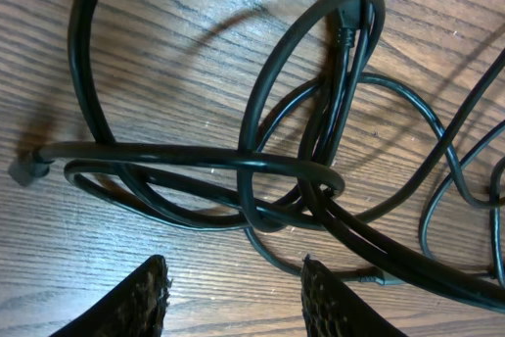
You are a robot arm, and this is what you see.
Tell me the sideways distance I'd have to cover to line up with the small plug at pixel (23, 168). 8.9 centimetres to the left
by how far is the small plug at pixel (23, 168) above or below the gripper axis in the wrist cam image 1.1 centimetres up
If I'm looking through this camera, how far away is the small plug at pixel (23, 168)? 13.1 centimetres
